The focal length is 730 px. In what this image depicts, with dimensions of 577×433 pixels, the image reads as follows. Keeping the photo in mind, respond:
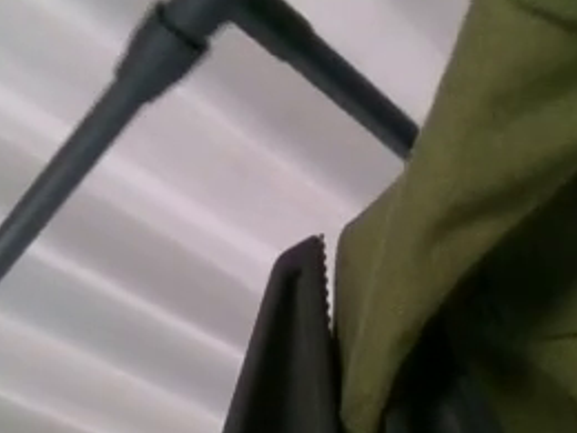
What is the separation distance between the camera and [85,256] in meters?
1.241

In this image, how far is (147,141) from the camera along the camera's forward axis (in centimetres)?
112.6

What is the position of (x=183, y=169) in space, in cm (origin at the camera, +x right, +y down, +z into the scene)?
(-17.1, -7.2, 116.8)

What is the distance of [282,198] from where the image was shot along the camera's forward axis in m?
1.209

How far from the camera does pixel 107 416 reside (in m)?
1.465

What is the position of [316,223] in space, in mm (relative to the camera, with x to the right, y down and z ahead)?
(45, 14, 1228)

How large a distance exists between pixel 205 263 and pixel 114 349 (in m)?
0.263

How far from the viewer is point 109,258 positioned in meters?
1.252

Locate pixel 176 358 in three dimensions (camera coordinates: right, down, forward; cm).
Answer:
(-22.2, 28.1, 140.1)

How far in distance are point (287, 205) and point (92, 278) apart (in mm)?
371

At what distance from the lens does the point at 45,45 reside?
1.022 m

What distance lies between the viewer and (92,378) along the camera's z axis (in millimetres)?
1403

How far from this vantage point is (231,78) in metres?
1.084

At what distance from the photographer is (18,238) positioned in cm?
45.5

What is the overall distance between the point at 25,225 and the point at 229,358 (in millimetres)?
1008
